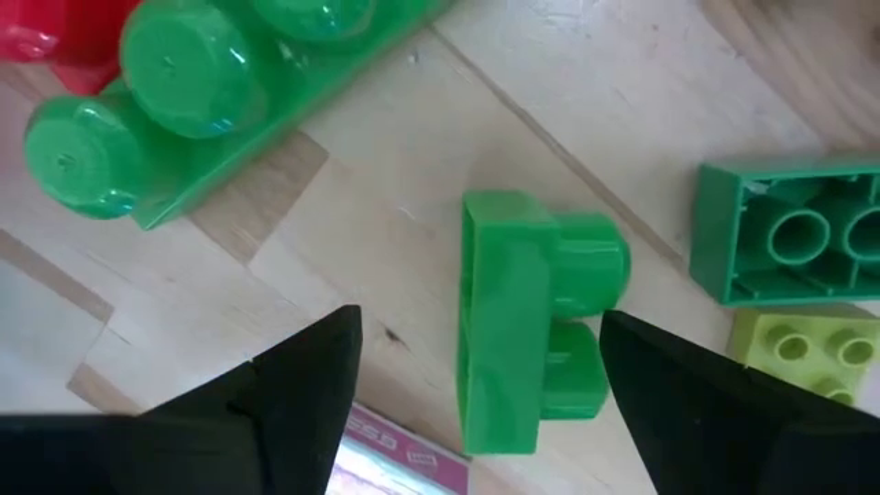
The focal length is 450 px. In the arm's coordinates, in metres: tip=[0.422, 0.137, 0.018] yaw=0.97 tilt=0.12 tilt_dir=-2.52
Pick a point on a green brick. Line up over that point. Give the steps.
Green brick: at (787, 212)
Where the gripper would land: (485, 326)
Gap right in the picture: about 0.066 m
Gap up in the picture: about 0.029 m
Picture right, in the arm's axes = (cos(yaw), sin(yaw)) = (cos(0.97), sin(0.97)) = (0.565, 0.825)
Picture up, in the arm's axes = (-sin(yaw), cos(yaw)) = (-0.825, 0.565)
Move = gap right * picture right + gap up * picture up = 0.066 * (0.565, 0.825) + 0.029 * (-0.825, 0.565) = (0.013, 0.071) m
Goal = tip + move = (0.422, 0.137) + (0.013, 0.071) = (0.435, 0.208) m
Length of the move = sqrt(0.013^2 + 0.071^2) = 0.072 m
Lined up before moving (within 0.02 m)? 0.072 >= 0.02, so no
